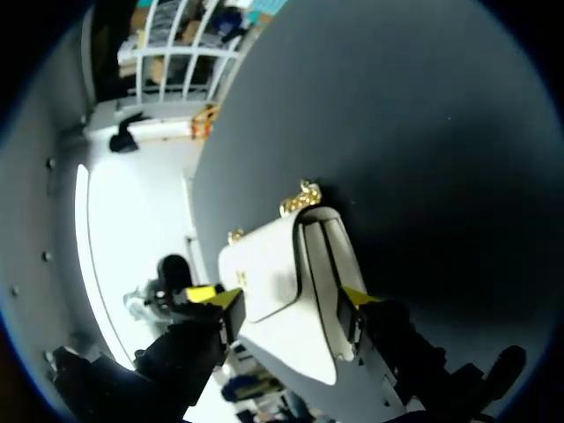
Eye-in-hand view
### What's the as-the-crow-flies distance from the point at <174, 163> to the bag seen at <282, 273>?
About 288.5 centimeters

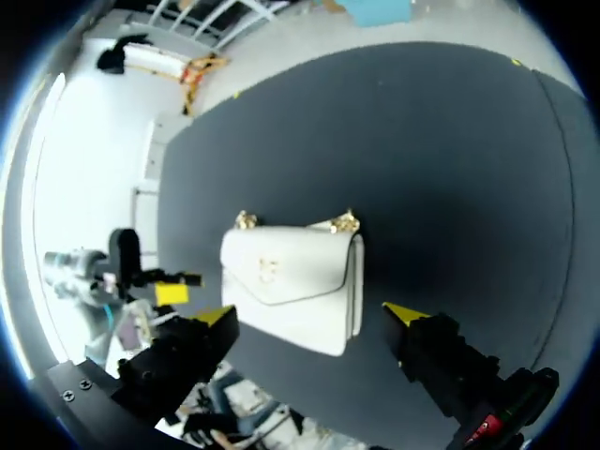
### What's the as-the-crow-flies distance from the point at <175, 262> to the bag seen at <292, 277>?
About 56.9 centimeters

